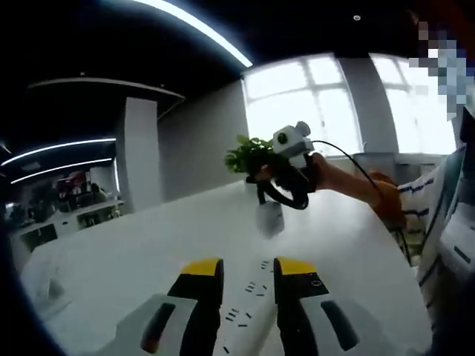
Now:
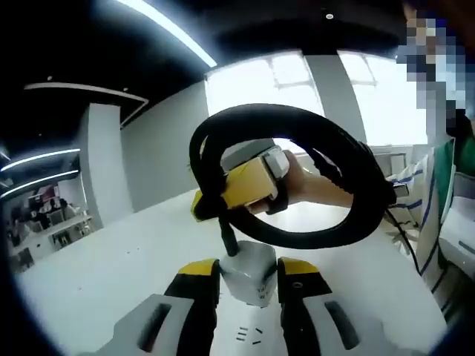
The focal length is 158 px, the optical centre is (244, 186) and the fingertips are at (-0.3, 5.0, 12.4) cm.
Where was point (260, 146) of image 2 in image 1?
[292, 148]
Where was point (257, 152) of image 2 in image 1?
[290, 154]
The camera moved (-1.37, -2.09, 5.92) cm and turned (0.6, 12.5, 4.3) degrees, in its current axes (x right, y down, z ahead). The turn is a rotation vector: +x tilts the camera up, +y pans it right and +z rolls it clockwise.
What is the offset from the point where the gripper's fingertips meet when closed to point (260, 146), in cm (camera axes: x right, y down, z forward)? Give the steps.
Same point in image 1: (292, 148)
Lens distortion: too large to triangulate
Estimated depth ≈ 19.2 cm
Right of the camera = (x - centre x) · depth / focal length = (260 - 244) · 19.2 / 158 = 1.9 cm
Down from the camera = (y - centre y) · depth / focal length = (146 - 186) · 19.2 / 158 = -4.9 cm
From the fingertips = (right, down, depth) - fingertips = (1.9, -4.9, 19.2) - (-0.3, 5.0, 12.4) = (2.2, -9.9, 6.8) cm
Between the fingers? no
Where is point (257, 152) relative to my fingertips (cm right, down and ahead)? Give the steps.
Same point in image 1: (290, 154)
Lens distortion: too large to triangulate
Estimated depth ≈ 19.3 cm
Right of the camera = (x - centre x) · depth / focal length = (257 - 244) · 19.3 / 158 = 1.6 cm
Down from the camera = (y - centre y) · depth / focal length = (152 - 186) · 19.3 / 158 = -4.2 cm
From the fingertips = (right, down, depth) - fingertips = (1.6, -4.2, 19.3) - (-0.3, 5.0, 12.4) = (1.9, -9.2, 6.9) cm
Between the fingers? no
